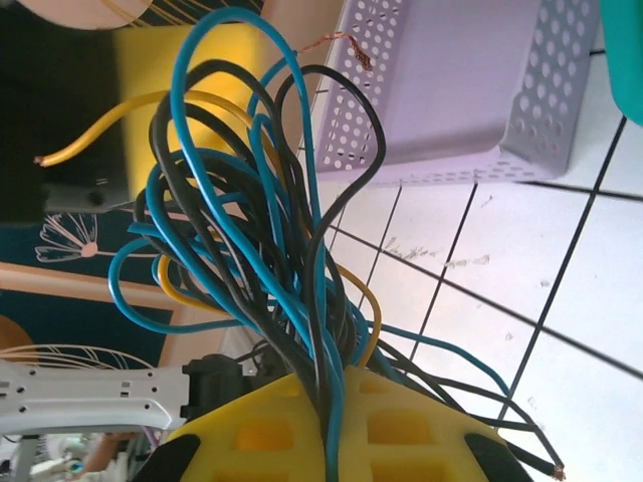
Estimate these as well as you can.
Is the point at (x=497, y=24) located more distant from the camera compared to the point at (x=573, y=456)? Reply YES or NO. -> YES
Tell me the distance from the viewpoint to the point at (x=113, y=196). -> 14.3 centimeters
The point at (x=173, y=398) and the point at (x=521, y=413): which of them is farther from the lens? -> The point at (x=173, y=398)
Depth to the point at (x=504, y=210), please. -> 32.3 centimeters
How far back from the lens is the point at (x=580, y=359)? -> 25.4 centimeters
